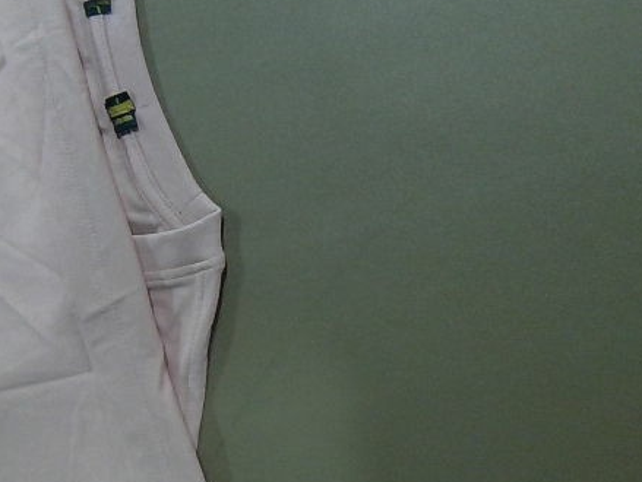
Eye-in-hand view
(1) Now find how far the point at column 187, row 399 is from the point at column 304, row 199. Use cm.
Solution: 10.0 centimetres
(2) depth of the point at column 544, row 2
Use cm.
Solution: 26.7 centimetres
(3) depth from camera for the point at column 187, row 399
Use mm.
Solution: 290 millimetres
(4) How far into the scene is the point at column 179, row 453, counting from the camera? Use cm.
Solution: 29.0 centimetres
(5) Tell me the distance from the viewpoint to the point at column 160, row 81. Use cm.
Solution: 29.8 centimetres
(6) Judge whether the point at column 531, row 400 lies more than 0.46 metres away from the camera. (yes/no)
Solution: no
